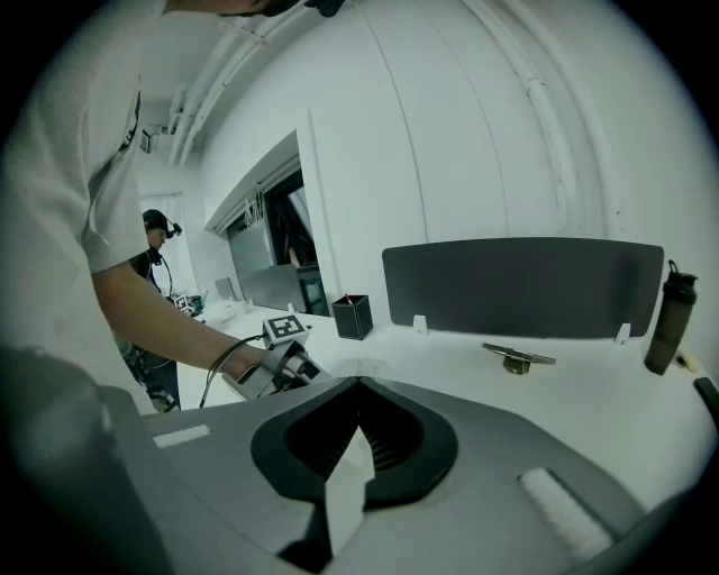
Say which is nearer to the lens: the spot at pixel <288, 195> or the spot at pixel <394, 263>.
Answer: The spot at pixel <394, 263>.
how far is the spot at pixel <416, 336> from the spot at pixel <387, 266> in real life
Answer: Approximately 21.4 cm.
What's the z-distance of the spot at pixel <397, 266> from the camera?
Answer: Approximately 44.8 cm.
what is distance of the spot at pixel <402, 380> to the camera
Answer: Approximately 31.8 cm.
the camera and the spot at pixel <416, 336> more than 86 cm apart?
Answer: No.
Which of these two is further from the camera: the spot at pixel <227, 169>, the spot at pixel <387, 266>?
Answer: The spot at pixel <227, 169>.
